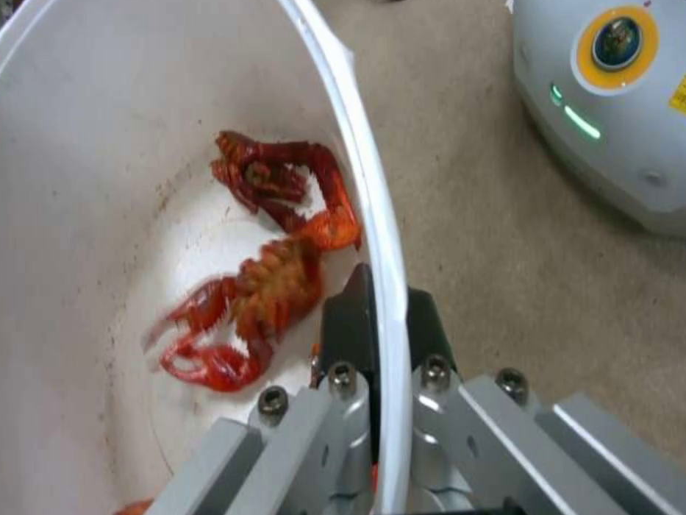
**Looking at this photo, what's the depth of pixel 120,238, in inches?**
8.8

**Report the depth value at the container at 78,212. [inches]**
8.3

**Estimate the camera's range to pixel 494,185. [inches]**
28.4

**Please tell me the depth of pixel 504,43 as seen from the camera. [inches]**
29.6

**The container at 78,212 from pixel 555,128, distance, in inches?**
24.5

